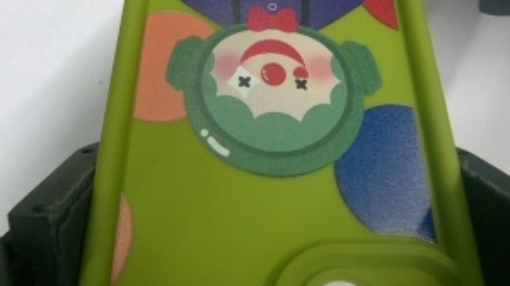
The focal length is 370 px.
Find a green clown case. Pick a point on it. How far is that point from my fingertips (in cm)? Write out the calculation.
Where the fingertips would meet: pixel (266, 160), depth ≈ 11.4 cm
Green clown case: pixel (278, 230), depth ≈ 6.7 cm
Ahead = object depth − fingertip depth = 6.7 − 11.4 = -4.7 cm
Right of the fingertips ≈ -0.2 cm
Down from the fingertips ≈ 1.0 cm
Straight-line distance = √(ahead² + right² + down²) = √((-4.7)² + (-0.2)² + 1.0²) = 4.8 cm
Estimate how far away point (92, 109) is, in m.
0.17
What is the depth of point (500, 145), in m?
0.19
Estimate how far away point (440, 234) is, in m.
0.07
